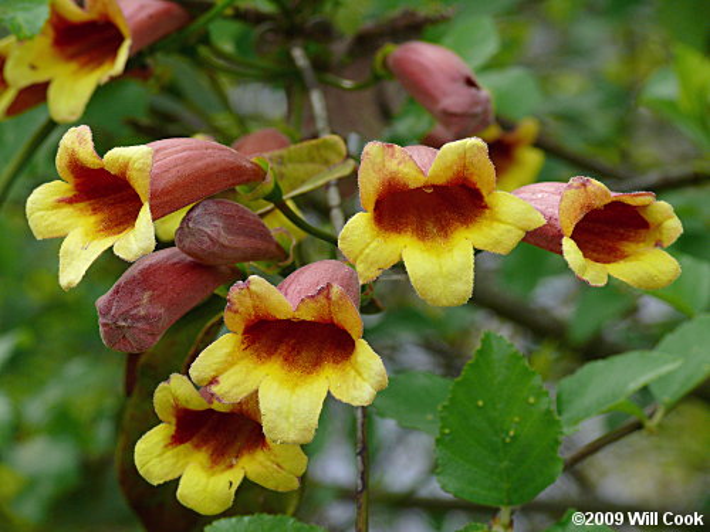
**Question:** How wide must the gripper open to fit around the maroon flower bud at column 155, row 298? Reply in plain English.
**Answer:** 1.4 centimeters wide.

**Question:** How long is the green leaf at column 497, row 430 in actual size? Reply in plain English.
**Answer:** I make the green leaf at column 497, row 430 about 3.5 centimeters.

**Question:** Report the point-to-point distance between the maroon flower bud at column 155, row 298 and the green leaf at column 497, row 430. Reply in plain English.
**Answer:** Roughly 7.6 centimeters in a straight line.

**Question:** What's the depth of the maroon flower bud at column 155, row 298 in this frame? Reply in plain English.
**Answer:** Somewhere near 26.5 centimeters.

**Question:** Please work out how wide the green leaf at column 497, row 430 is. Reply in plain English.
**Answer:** 2.5 centimeters, roughly.

